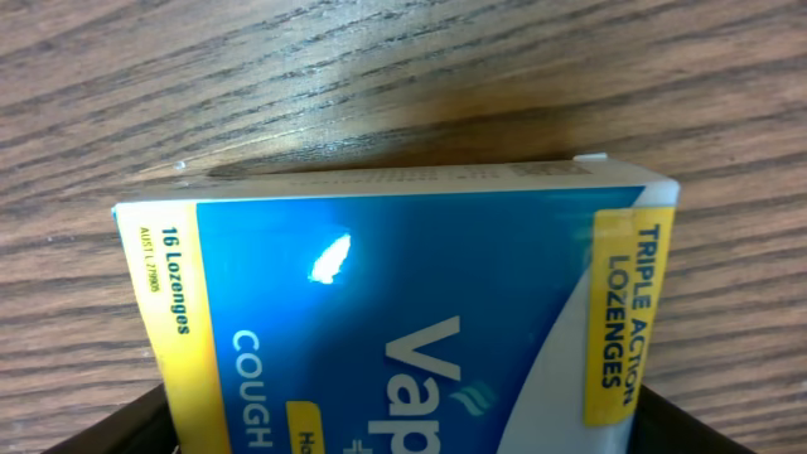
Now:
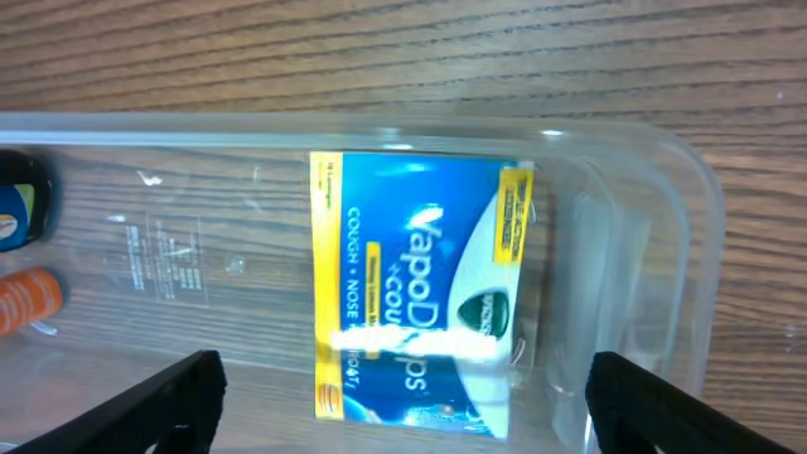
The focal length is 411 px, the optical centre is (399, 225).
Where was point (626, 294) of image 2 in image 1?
out of view
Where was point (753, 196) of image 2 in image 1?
out of view
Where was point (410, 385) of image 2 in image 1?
out of view
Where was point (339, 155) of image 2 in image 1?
moved
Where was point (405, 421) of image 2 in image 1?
out of view
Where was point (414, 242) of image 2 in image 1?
moved
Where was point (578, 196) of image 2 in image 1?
out of view
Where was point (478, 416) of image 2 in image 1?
out of view
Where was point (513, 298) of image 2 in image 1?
out of view
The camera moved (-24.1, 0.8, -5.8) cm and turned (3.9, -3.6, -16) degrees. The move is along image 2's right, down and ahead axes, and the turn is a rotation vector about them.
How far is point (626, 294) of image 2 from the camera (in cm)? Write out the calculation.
Same point in image 1: out of view, so can't triangulate
Depth by eye: about 17.7 cm
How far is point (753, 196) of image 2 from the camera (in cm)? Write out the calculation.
Same point in image 1: out of view, so can't triangulate
Depth by eye: about 16.1 cm
